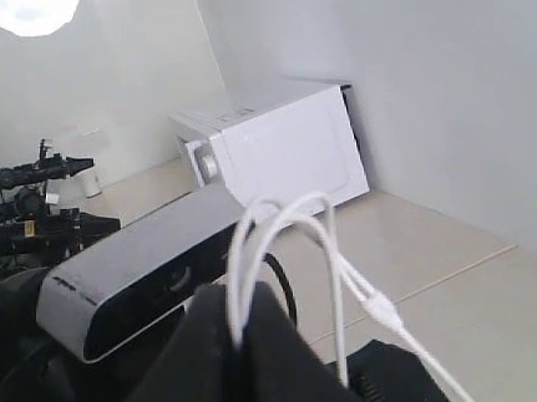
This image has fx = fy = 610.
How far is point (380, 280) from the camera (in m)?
0.985
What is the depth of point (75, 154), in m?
2.164
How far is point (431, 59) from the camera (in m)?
0.991
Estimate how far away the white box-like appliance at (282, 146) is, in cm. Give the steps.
Physical size ≈ 35.0 cm
Edges: (194, 170), (351, 128)
Size in the image = sqrt((351 - 194)^2 + (170 - 128)^2) = 163 px
Distance from the camera = focal length * physical size / size in the image = 610 * 35.0 / 163 = 131.0 cm
